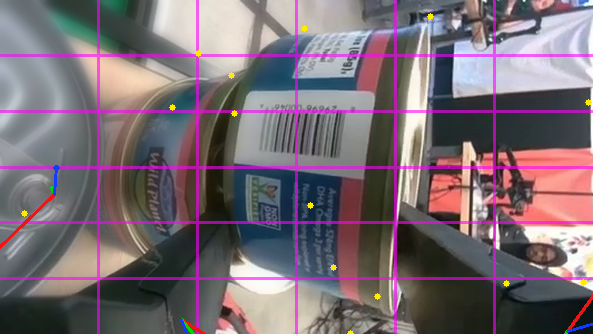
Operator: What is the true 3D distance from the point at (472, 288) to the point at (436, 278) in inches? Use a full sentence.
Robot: Measured in 3D, the distance from the point at (472, 288) to the point at (436, 278) is 0.5 inches.
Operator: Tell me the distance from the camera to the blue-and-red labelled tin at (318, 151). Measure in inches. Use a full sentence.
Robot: In camera coordinates, the blue-and-red labelled tin at (318, 151) has a depth of 3.3 inches.
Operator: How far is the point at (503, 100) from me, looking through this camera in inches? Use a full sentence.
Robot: Seen from the camera, the point at (503, 100) lies at a depth of 176.0 inches.
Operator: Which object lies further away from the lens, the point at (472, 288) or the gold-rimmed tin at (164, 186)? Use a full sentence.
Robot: Comparing the gold-rimmed tin at (164, 186) and the point at (472, 288), the more distant object is the gold-rimmed tin at (164, 186).
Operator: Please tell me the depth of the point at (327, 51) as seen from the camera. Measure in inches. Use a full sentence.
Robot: Seen from the camera, the point at (327, 51) lies at a depth of 3.7 inches.
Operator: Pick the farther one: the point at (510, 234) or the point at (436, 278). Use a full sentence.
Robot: Between the point at (510, 234) and the point at (436, 278), the one lying at greater depth is the point at (510, 234).
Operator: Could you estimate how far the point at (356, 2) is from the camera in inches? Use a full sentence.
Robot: The point at (356, 2) lies at roughly 113.0 inches from the camera.
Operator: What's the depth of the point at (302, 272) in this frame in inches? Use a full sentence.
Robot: From the look of it, the point at (302, 272) is 3.8 inches from the camera.
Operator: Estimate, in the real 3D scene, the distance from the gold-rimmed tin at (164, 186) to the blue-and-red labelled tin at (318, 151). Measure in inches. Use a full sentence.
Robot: Going straight from the gold-rimmed tin at (164, 186) to the blue-and-red labelled tin at (318, 151) covers 2.2 inches.
